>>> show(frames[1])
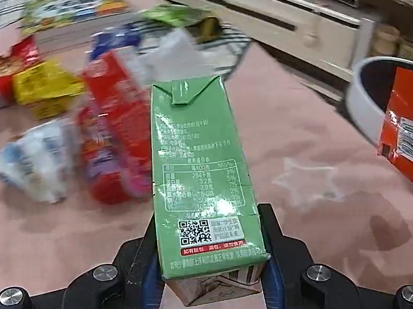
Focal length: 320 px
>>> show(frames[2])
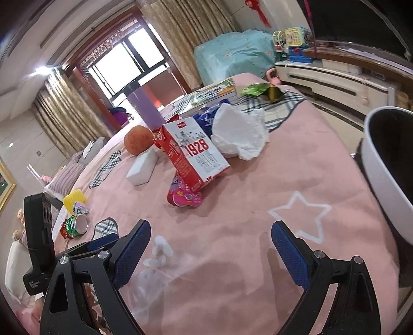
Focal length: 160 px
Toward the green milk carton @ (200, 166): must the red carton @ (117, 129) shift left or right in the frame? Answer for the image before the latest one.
right
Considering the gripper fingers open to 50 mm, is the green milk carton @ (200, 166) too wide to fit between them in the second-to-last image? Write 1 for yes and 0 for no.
0
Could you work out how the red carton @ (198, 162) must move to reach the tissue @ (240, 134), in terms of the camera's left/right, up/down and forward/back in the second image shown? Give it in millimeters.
right: 51 mm, up: 38 mm, forward: 20 mm
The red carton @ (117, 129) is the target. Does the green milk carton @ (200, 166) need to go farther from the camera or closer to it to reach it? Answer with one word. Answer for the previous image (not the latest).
farther
